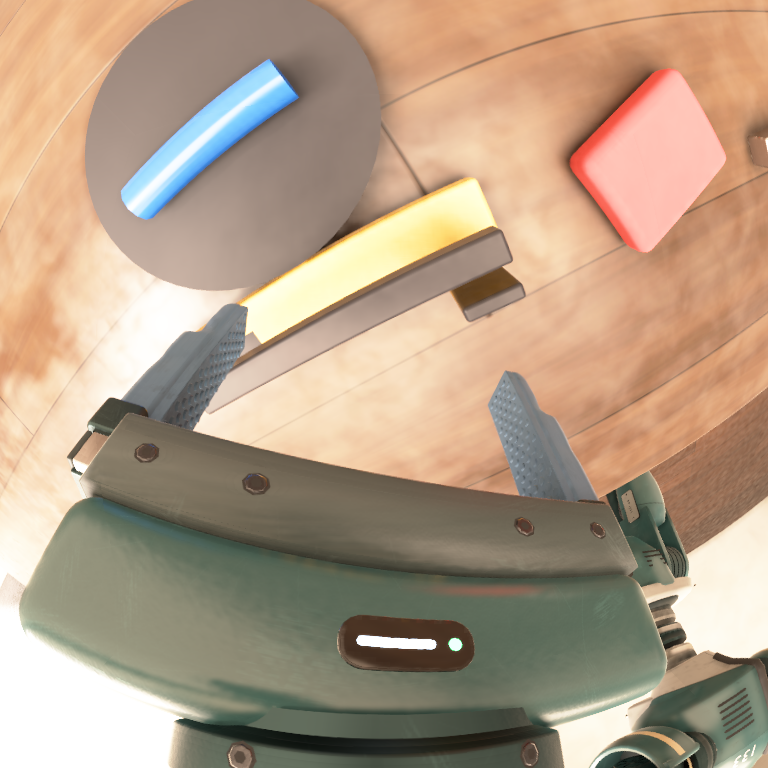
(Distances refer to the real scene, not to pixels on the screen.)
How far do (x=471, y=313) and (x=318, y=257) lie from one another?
8.7cm

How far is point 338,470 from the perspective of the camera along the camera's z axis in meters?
0.065

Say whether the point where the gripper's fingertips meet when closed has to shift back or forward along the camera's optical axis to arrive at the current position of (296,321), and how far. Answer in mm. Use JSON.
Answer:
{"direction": "forward", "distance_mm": 53}

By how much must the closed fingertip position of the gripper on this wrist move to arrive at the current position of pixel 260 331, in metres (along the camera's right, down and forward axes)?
(-0.070, -0.020, 0.056)

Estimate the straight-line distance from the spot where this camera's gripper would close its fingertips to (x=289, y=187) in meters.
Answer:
0.103

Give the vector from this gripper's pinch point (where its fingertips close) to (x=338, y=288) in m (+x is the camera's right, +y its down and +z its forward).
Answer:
(-0.022, -0.041, 0.044)

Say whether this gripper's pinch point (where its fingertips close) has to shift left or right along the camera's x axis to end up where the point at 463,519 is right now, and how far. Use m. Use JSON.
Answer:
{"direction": "right", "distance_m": 0.018}

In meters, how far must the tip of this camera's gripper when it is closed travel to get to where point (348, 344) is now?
0.084

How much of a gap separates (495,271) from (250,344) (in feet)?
0.477

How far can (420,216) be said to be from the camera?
6.92 inches

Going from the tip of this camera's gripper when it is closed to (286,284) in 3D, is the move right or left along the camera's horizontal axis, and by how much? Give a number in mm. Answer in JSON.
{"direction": "left", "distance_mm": 50}

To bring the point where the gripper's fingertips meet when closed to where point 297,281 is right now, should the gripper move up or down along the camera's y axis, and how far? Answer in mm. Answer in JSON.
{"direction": "up", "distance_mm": 45}

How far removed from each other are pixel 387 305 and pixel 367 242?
0.051 metres

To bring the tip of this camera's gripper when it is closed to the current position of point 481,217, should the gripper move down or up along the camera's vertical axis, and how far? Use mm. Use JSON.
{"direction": "up", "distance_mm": 77}

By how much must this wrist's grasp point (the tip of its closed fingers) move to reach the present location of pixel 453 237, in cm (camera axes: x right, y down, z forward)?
(4.0, -6.7, 3.0)

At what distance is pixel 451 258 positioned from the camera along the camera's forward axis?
14.3cm

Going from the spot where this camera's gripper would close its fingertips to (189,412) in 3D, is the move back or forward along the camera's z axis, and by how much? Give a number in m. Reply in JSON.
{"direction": "back", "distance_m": 0.055}

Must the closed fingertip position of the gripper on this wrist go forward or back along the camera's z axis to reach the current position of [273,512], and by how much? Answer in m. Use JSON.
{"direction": "back", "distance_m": 0.099}

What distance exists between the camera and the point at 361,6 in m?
0.121

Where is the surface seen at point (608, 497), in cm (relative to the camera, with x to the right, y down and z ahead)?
(59.6, 30.1, 82.3)
